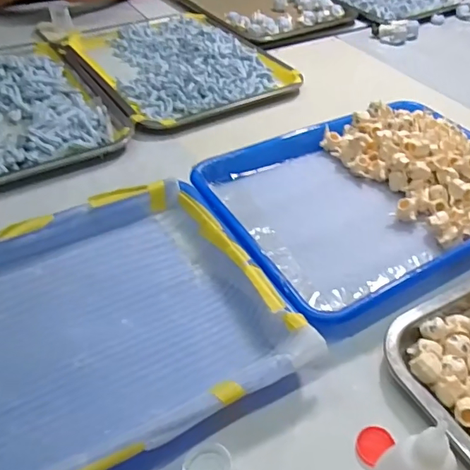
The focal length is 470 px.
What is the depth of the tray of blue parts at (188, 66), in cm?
73.5
